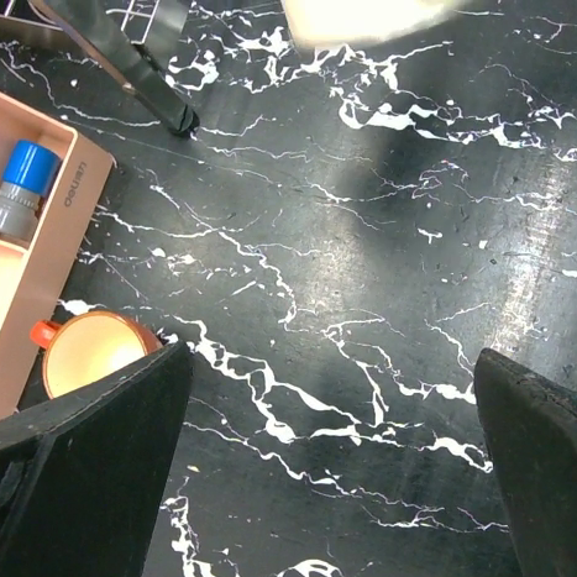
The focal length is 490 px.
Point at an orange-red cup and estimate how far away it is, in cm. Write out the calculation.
Pixel: (99, 342)
Edges: (42, 362), (135, 322)
Apparent size = √((135 − 42)² + (362 − 322)²) = 101 px
Physical size ≈ 5.9 cm
Distance from the camera = focal length × physical size / apparent size = 490 × 5.9 / 101 = 28.6 cm
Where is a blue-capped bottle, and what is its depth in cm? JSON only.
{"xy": [8, 215], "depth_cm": 31.6}
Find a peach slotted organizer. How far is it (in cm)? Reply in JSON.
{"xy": [5, 283], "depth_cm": 31.6}
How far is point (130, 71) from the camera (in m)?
0.268
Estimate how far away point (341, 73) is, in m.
0.333
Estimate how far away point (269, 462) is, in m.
0.313
